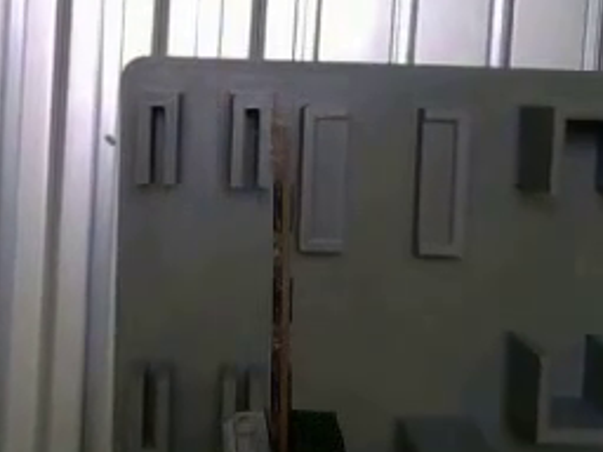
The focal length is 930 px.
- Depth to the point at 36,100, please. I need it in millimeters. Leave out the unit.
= 369
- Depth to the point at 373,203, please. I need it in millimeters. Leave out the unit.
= 380
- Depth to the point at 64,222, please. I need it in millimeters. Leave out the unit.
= 378
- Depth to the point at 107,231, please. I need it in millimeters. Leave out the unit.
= 380
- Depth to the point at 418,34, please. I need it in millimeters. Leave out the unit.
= 381
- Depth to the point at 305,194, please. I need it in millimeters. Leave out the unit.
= 364
